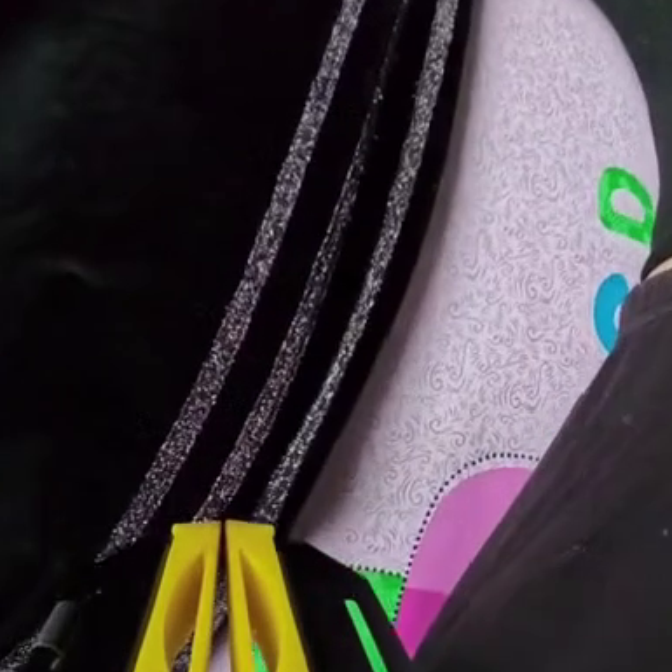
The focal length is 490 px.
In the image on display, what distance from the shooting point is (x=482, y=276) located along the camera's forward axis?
232 mm

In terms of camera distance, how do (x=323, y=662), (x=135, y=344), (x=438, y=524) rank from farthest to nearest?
(x=438, y=524) → (x=135, y=344) → (x=323, y=662)

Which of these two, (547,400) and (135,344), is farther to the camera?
(547,400)

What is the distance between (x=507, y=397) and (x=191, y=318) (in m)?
0.141

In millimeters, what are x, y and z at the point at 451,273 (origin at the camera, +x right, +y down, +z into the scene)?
(51, -30, 229)

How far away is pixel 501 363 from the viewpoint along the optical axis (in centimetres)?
22.7

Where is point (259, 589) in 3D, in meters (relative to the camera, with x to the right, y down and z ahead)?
(-0.015, 0.051, 0.092)

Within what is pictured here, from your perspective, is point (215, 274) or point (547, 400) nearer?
point (215, 274)

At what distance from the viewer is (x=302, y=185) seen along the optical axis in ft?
0.670

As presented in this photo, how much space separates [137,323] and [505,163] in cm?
18.8

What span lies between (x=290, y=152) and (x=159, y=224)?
0.197 feet

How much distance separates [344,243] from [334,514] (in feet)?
0.374

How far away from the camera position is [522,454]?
0.222 m

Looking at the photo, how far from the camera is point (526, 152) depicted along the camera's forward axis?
0.812 feet

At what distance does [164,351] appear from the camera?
179mm

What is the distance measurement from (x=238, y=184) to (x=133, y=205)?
0.134ft

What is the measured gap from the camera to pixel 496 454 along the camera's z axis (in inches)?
8.66

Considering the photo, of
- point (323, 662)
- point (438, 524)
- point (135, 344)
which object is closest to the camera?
point (323, 662)

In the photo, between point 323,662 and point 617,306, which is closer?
point 323,662

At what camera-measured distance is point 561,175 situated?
24.9cm

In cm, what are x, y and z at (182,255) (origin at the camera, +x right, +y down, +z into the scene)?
(-5.6, -3.3, 18.7)

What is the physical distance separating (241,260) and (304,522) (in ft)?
0.368

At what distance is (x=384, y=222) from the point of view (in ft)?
0.721
